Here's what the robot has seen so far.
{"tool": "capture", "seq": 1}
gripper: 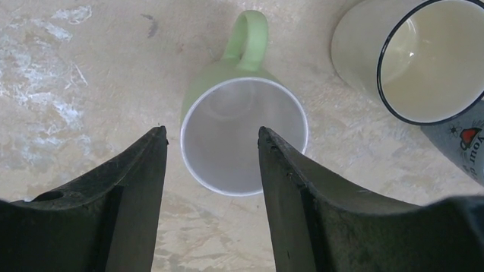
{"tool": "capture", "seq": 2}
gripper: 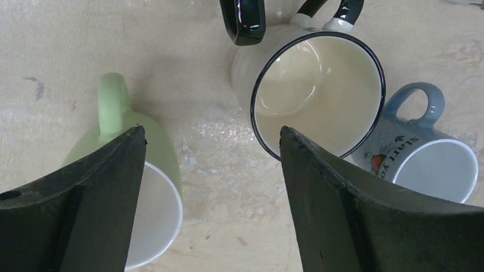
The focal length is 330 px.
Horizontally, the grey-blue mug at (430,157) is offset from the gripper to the right.
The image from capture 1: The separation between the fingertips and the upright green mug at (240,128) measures 6 inches.
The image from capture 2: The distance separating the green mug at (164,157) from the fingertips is 3 inches.
